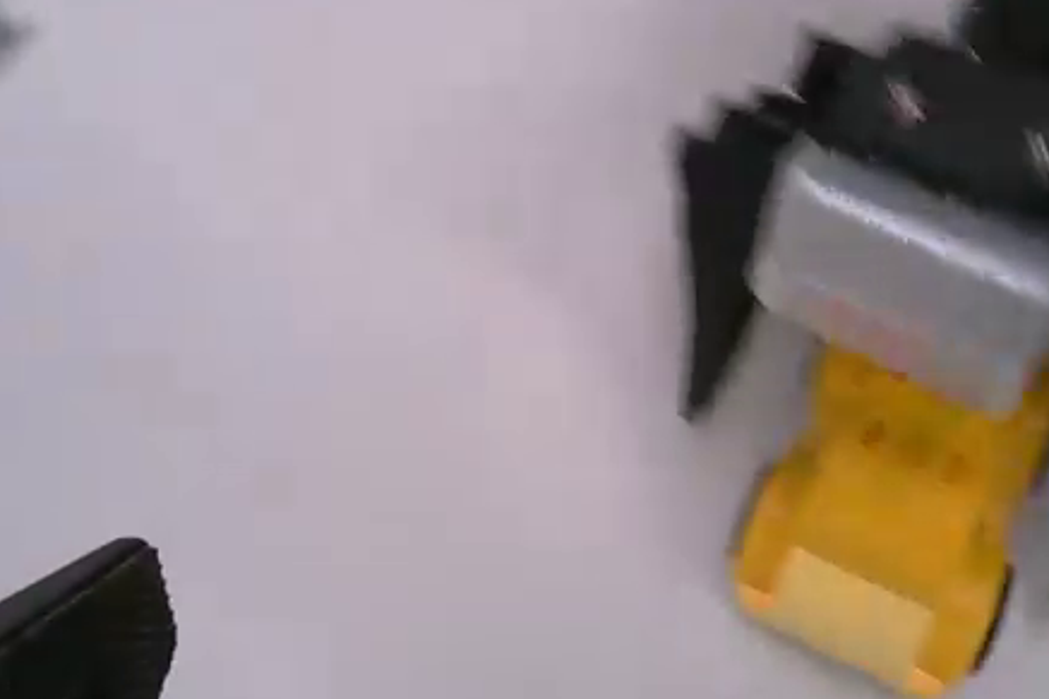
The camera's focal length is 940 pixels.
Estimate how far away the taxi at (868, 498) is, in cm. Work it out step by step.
Actual size ~ 5.6 cm
Endpoints: (771, 468), (1007, 542)
Size in pixels = sqrt((1007 - 771)**2 + (542 - 468)**2) = 247 px
Depth = focal length * actual size / size in pixels = 940 * 5.6 / 247 = 21.3 cm
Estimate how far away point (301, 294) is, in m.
0.307
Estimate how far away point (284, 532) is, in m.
0.270
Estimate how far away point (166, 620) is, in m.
0.095
